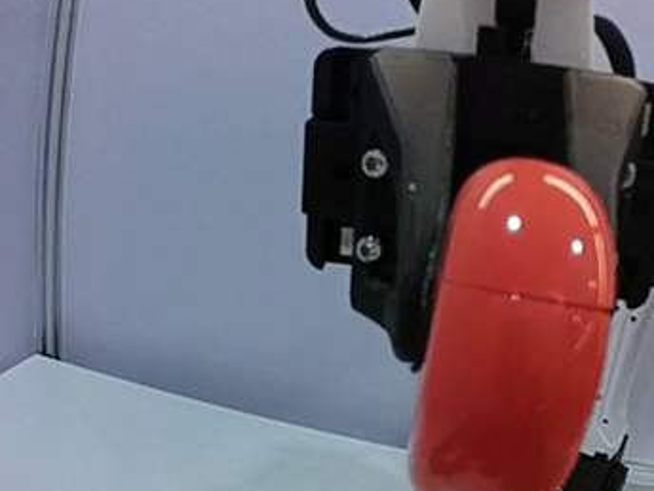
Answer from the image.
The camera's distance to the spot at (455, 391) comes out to 2.7 inches.
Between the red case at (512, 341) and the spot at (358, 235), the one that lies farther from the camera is the spot at (358, 235).
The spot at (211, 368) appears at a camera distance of 36.9 inches.
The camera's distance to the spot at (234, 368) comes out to 36.5 inches.
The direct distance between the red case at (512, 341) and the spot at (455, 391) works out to 0.3 inches.
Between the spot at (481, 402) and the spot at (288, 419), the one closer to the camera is the spot at (481, 402).
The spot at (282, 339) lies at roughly 35.4 inches from the camera.
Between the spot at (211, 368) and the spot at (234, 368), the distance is 1.5 inches.
